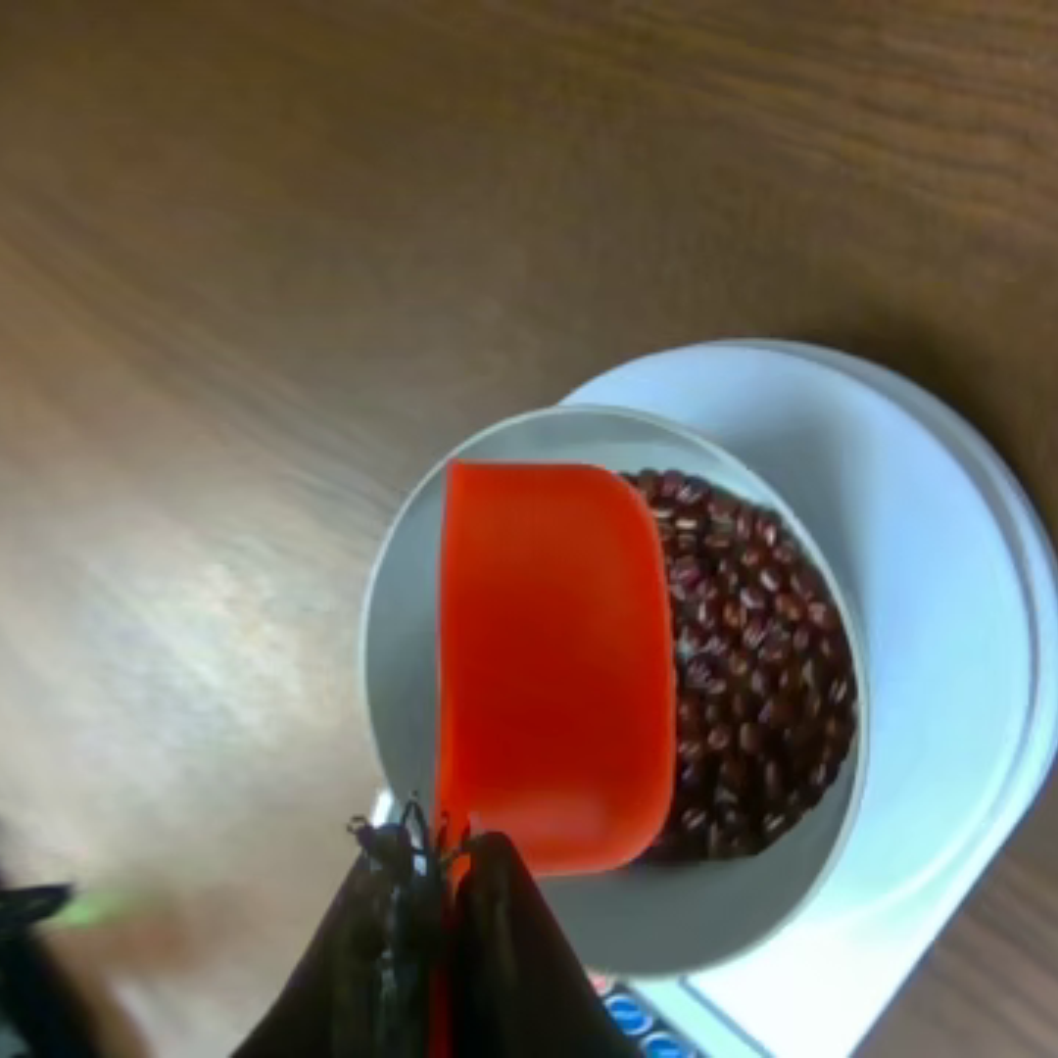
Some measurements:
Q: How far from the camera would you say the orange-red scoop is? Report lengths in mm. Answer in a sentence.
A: The orange-red scoop sits about 109 millimetres away.
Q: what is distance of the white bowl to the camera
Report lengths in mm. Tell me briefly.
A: 209 millimetres from the camera.
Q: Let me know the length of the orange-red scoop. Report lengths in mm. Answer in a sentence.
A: I'd put the orange-red scoop at 48 millimetres.
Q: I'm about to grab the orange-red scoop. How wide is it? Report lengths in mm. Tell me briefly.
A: 26 millimetres
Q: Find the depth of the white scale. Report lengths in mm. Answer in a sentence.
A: That's 204 millimetres.
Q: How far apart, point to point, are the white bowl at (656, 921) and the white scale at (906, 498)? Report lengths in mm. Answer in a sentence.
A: It comes to 107 millimetres.
